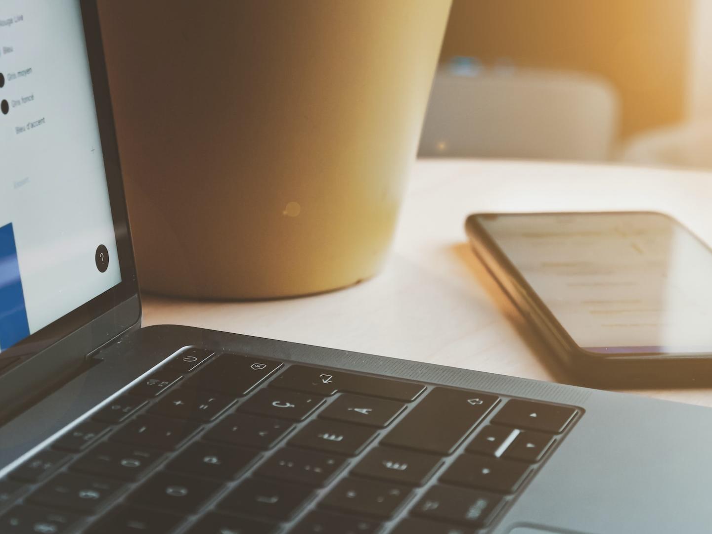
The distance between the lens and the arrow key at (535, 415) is two hundred eighty-seven millimetres.
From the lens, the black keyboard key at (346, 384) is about two hundred ninety-nine millimetres away.
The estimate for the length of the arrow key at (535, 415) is sixteen millimetres.
